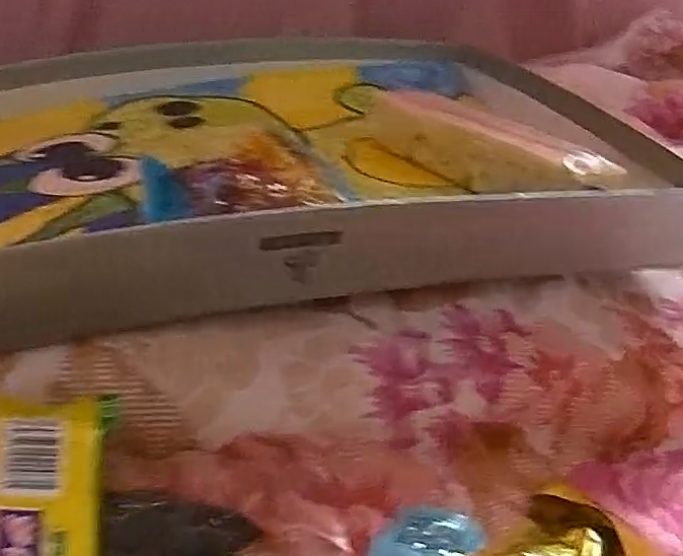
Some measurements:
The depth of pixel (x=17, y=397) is 8.5 in.
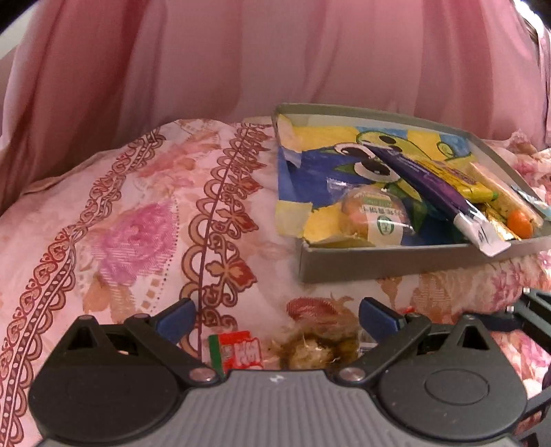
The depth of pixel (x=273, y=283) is 6.4 in.
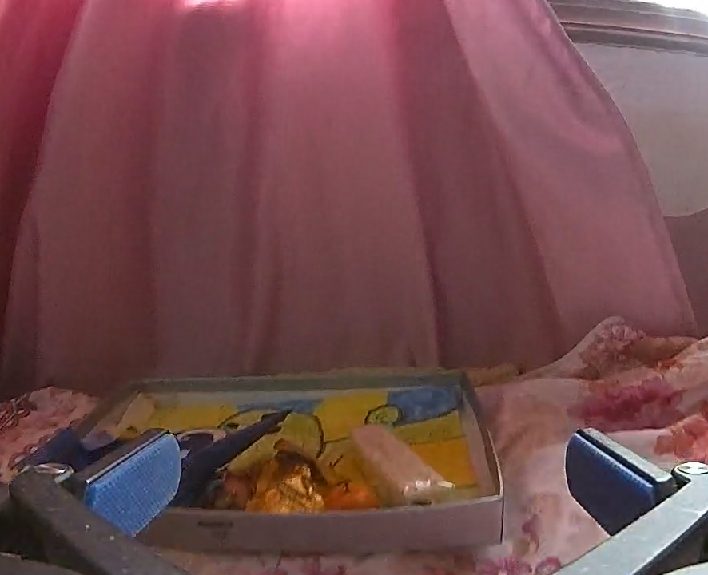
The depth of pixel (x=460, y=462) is 18.4 in.
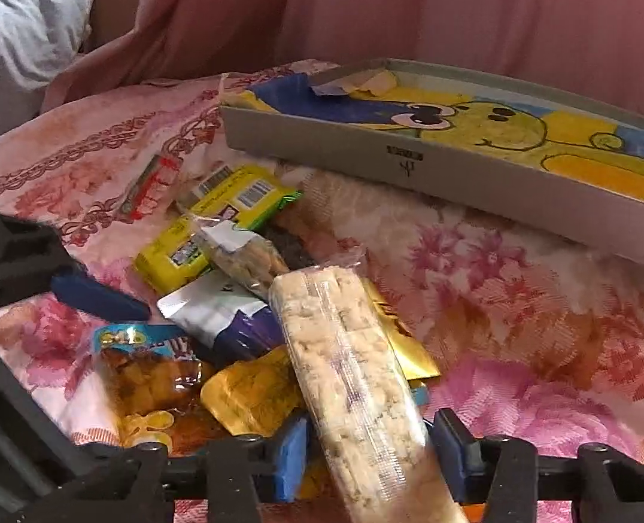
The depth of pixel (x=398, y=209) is 10.8 in.
